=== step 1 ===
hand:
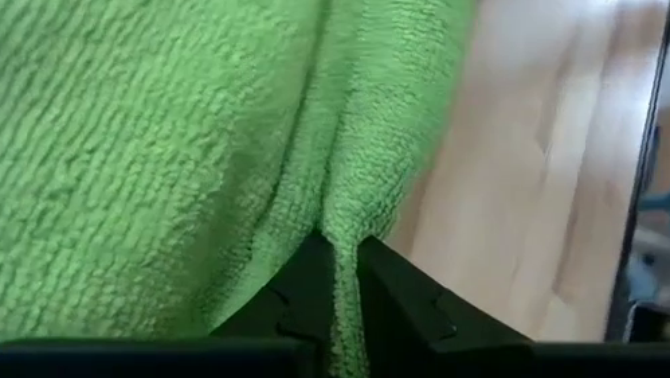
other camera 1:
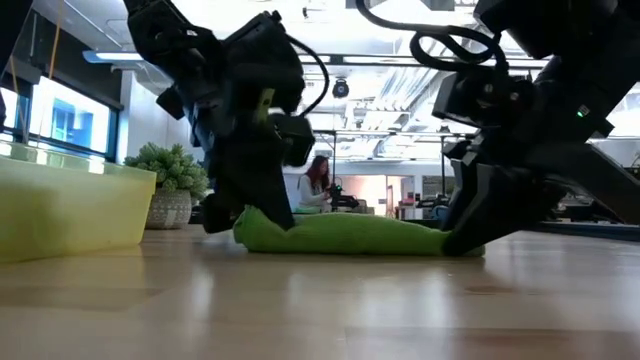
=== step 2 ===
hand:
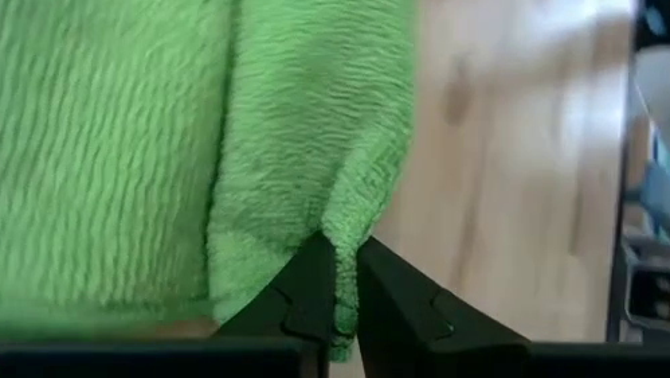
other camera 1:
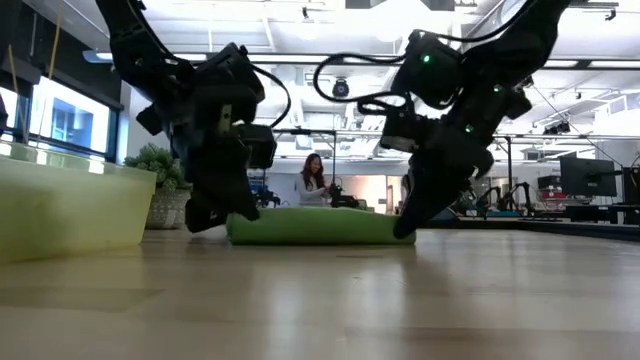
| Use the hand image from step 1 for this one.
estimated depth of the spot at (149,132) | 0.09 metres. |
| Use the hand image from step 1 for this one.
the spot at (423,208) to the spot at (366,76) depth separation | 0.04 metres. |
